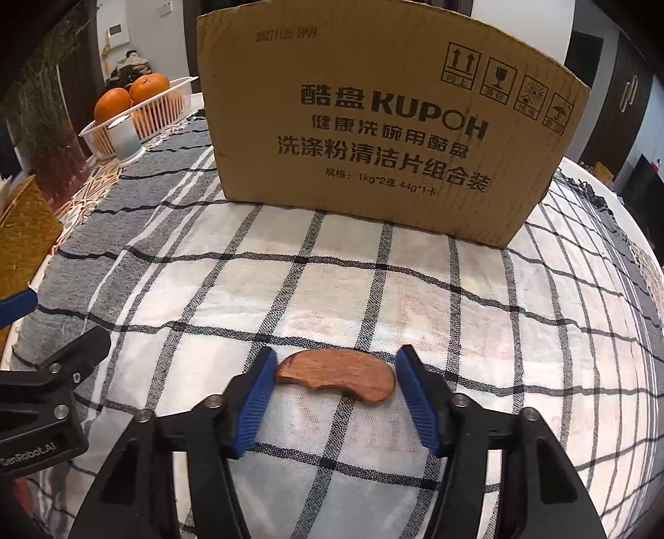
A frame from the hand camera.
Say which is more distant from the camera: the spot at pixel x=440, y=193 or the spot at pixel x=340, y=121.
spot at pixel x=440, y=193
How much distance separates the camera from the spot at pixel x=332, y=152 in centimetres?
14
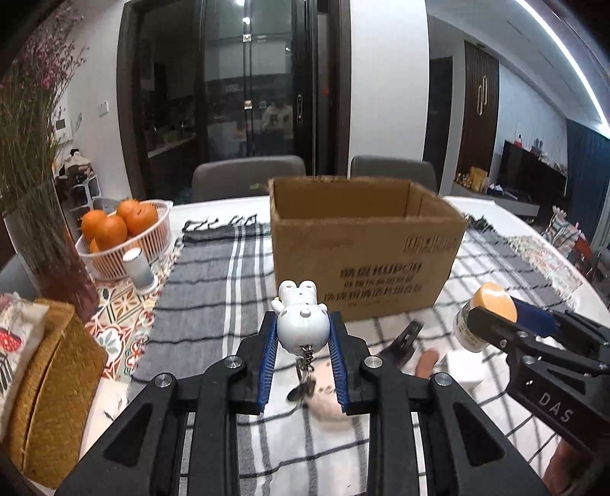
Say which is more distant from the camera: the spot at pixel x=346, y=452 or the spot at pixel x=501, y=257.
spot at pixel x=501, y=257
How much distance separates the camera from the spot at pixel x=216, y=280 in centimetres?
37
